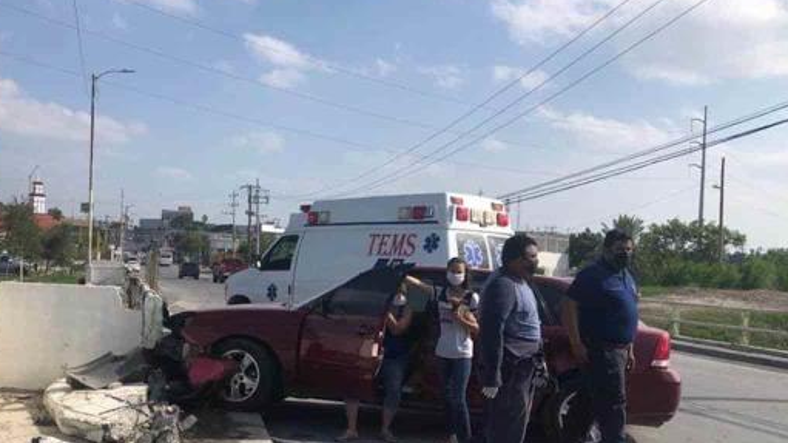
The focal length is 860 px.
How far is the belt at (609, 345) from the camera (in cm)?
612.9
